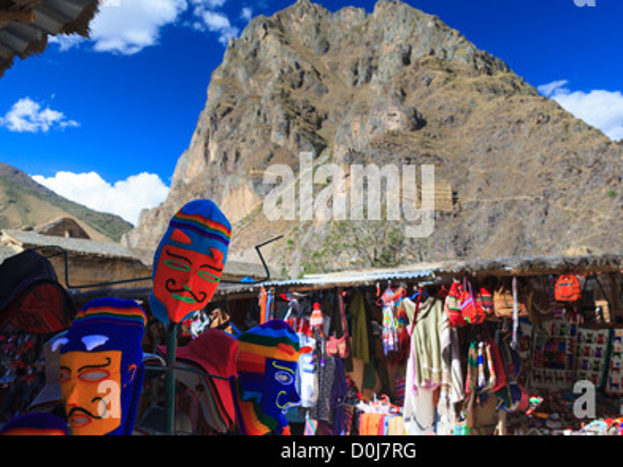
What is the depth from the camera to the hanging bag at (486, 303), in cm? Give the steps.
Opposite edges: (482, 287), (489, 315)
Physical size across the view ≈ 33.6 cm
Size in the image = sqrt((489 - 482)^2 + (315 - 287)^2) = 29 px
Focal length ≈ 520 px
Depth = focal length * physical size / size in the image = 520 * 33.6 / 29 = 602.5 cm
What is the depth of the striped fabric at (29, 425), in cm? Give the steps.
Opposite edges: (0, 431), (68, 431)
Physical size across the view ≈ 18.8 cm
Size in the image = 68 - 0 = 68 px
Depth = focal length * physical size / size in the image = 520 * 18.8 / 68 = 143.8 cm
